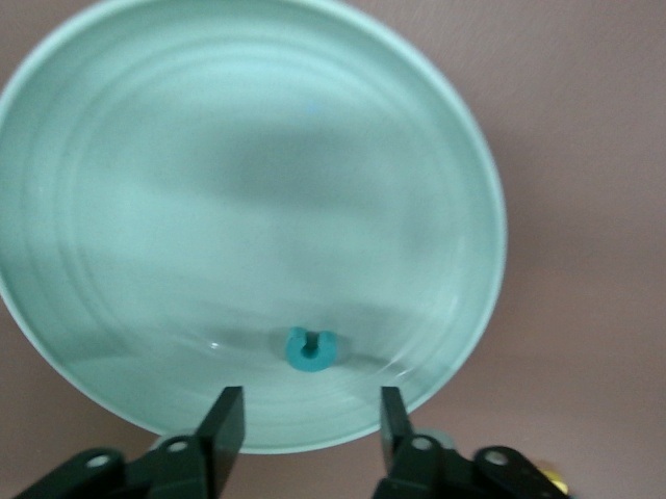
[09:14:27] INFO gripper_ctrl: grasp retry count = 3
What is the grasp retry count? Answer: The grasp retry count is 3.
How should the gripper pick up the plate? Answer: Grip it gently by the rim and keep it level so nothing on it slides off.
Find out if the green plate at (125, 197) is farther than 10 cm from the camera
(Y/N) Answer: Y
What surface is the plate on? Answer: It is on a plain brownish surface.
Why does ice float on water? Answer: Ice floats because it is less dense than liquid water.
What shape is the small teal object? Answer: Like a letter U
